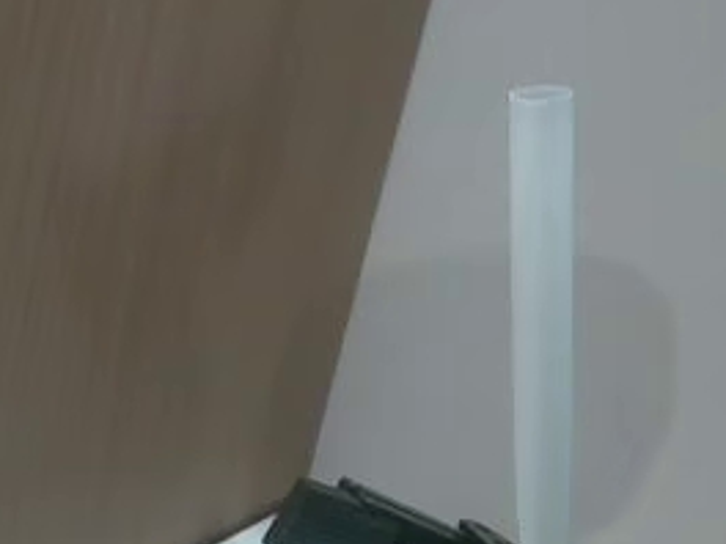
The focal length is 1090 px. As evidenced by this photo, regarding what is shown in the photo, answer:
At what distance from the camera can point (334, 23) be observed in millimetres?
705

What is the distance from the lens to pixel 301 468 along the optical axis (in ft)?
2.90

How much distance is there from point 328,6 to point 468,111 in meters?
0.17

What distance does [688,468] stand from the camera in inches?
30.45

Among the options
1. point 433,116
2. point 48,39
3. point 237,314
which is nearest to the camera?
point 48,39

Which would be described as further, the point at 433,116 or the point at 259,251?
the point at 433,116

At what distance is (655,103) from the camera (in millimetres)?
759

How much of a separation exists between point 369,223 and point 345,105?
0.404 feet

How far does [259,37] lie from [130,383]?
0.21 metres

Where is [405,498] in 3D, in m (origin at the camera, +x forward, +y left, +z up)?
(0.871, -0.034, -0.184)

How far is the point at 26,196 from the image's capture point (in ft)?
1.65

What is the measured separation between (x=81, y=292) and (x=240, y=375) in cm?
19.9

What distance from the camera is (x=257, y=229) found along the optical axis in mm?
697

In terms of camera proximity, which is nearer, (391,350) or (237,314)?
(237,314)

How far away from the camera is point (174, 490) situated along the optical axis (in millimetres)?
703

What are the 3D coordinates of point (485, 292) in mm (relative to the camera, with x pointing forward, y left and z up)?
(826, -94, -16)

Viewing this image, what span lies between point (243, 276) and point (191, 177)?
0.340ft

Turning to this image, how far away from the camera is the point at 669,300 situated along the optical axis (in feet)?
2.52

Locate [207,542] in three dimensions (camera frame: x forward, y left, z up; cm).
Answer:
(76.7, 10.9, -19.1)

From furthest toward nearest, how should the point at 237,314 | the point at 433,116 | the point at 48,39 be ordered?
1. the point at 433,116
2. the point at 237,314
3. the point at 48,39

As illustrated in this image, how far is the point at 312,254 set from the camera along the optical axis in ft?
2.55

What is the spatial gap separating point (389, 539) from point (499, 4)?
587 millimetres

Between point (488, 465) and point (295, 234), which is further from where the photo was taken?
point (488, 465)
